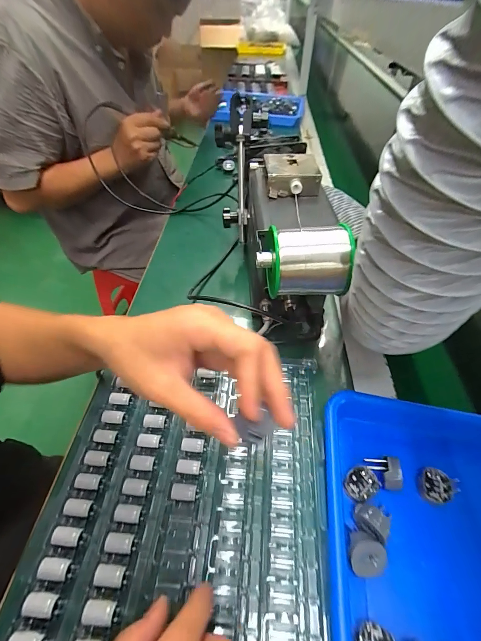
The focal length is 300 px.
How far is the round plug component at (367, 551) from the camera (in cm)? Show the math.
Endpoints: (363, 531), (363, 578)
Actual size ≈ 3.6 cm
Apparent size = 578 - 531 = 47 px
Distance = focal length * actual size / apparent size = 300 * 3.6 / 47 = 23.0 cm
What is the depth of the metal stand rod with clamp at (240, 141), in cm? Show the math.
Endpoints: (248, 103), (239, 242)
Actual size ≈ 20.0 cm
Apparent size = sqrt((248 - 239)^2 + (242 - 103)^2) = 139 px
Distance = focal length * actual size / apparent size = 300 * 20.0 / 139 = 43.2 cm
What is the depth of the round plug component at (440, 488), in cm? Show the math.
Endpoints: (418, 474), (453, 497)
Actual size ≈ 3.7 cm
Apparent size = sqrt((453 - 418)^2 + (497 - 474)^2) = 42 px
Distance = focal length * actual size / apparent size = 300 * 3.7 / 42 = 26.4 cm
